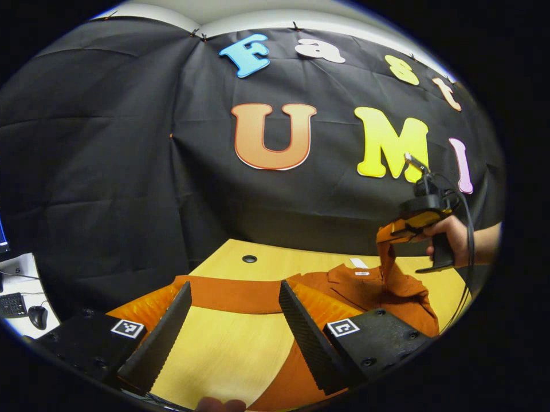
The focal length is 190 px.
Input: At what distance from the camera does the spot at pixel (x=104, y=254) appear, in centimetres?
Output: I'd say 41.4 cm.
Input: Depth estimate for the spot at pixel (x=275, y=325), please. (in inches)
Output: Depth: 11.8 in.
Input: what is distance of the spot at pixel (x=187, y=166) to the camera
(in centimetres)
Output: Its depth is about 64.2 cm.
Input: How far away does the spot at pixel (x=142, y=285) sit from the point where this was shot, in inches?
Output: Around 21.5 in.
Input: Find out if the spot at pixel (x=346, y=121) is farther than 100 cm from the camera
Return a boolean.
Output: false
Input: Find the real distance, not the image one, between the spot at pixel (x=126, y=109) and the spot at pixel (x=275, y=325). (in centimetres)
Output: It comes to 88.1 cm.
